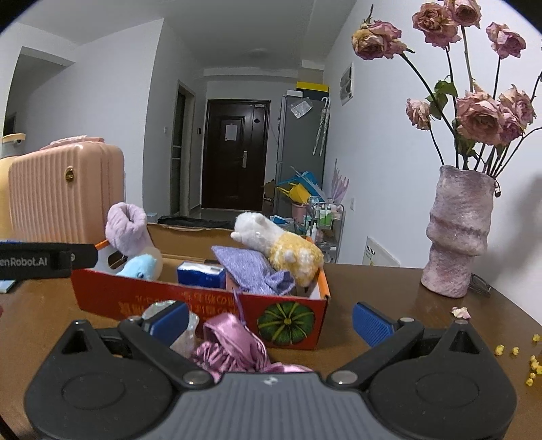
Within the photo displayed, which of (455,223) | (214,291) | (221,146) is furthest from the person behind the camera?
(221,146)

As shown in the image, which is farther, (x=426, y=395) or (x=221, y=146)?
(x=221, y=146)

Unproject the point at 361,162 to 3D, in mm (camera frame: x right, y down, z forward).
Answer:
(607, -555, 1575)

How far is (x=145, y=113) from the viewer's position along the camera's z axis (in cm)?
218.4

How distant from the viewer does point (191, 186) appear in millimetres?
4068

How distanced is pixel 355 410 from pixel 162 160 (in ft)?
10.94

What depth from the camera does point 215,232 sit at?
0.46 m

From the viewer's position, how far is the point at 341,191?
2.01 metres

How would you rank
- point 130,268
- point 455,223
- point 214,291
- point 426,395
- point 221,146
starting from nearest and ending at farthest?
point 426,395 < point 214,291 < point 130,268 < point 455,223 < point 221,146

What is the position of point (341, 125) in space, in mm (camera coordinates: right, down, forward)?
(646, -1100, 2085)

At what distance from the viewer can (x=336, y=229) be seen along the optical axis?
1.94m

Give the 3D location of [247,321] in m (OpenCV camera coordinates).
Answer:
(-0.025, 0.080, 0.252)

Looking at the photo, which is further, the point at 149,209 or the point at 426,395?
the point at 149,209

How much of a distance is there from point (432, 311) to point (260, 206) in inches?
177.17

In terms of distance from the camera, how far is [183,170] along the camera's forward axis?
3727 millimetres

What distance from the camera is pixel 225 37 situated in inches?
97.65

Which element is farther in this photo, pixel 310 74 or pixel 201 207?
pixel 201 207

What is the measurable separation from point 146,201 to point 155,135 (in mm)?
801

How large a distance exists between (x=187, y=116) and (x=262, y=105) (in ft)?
4.61

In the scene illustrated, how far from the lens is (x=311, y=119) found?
2653mm

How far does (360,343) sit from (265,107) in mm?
4648

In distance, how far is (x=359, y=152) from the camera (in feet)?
5.22

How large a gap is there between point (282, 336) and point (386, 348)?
0.658 feet
